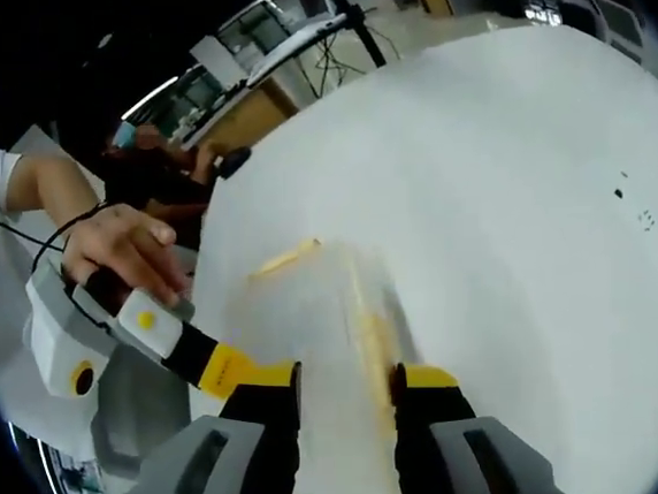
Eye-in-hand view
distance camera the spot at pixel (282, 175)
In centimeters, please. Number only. 38
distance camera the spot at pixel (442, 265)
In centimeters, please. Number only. 18
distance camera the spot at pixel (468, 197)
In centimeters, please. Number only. 19
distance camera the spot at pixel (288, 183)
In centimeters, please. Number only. 36
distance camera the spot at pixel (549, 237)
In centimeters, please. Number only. 13
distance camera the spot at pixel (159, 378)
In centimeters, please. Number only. 27
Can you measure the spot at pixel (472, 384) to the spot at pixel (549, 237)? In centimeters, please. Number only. 13
